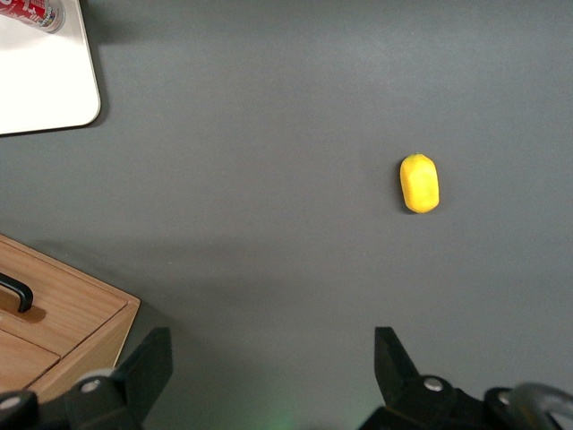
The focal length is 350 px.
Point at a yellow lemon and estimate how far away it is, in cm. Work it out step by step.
Location: (418, 174)
Opposite edges: (415, 153), (423, 213)
Size in the image = sqrt((423 - 415)^2 + (213 - 153)^2) = 61 px
Physical size ≈ 8.2 cm
Depth = focal length * physical size / size in the image = 350 * 8.2 / 61 = 47.0 cm
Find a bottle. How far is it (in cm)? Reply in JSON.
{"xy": [45, 15], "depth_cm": 45.2}
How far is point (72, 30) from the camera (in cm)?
47.9
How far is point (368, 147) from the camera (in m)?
0.493
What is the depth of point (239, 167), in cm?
51.0
